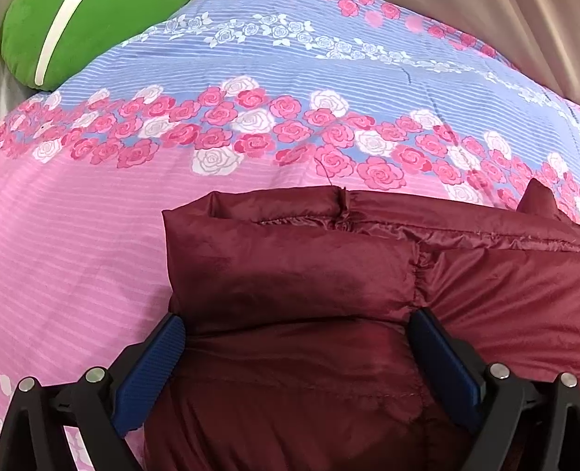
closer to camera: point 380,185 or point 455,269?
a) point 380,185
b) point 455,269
b) point 455,269

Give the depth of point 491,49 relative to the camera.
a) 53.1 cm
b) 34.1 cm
b) 34.1 cm

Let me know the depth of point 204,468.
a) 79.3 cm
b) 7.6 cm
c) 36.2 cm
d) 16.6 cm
b) 7.6 cm

